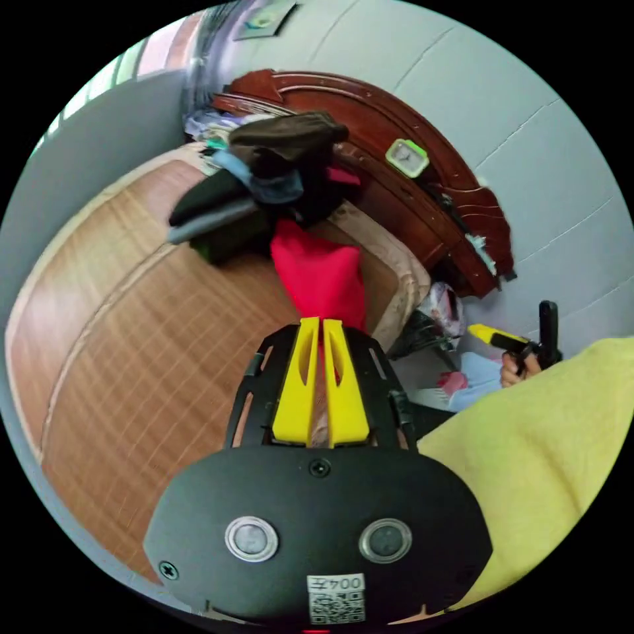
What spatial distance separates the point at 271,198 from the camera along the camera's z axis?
44.0 cm
